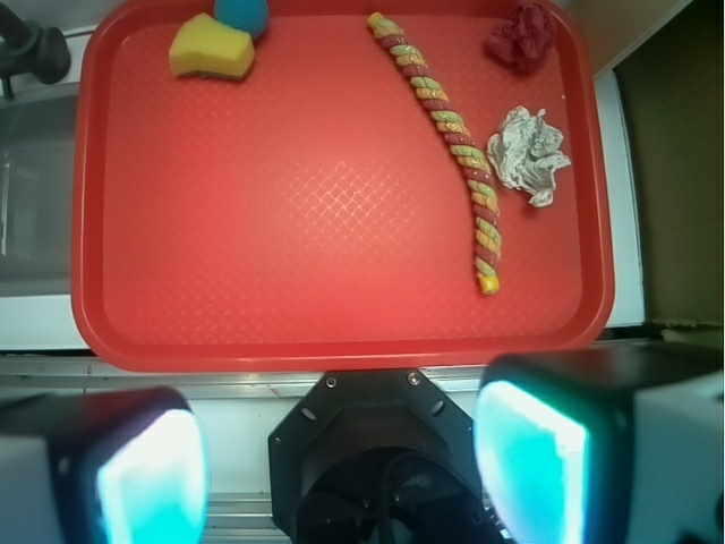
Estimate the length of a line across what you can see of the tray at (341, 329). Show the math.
Physical size ≈ 40.8 cm
Opposite edges: (75, 185), (604, 185)
Apparent size = 604 - 75 = 529 px
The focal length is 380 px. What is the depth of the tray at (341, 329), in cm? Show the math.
Distance from the camera = focal length * physical size / apparent size = 380 * 40.8 / 529 = 29.3 cm
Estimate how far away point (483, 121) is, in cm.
28.8
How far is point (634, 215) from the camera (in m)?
0.304
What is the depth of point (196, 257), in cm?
28.1
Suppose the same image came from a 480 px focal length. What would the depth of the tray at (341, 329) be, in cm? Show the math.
Distance from the camera = focal length * physical size / apparent size = 480 * 40.8 / 529 = 37.0 cm
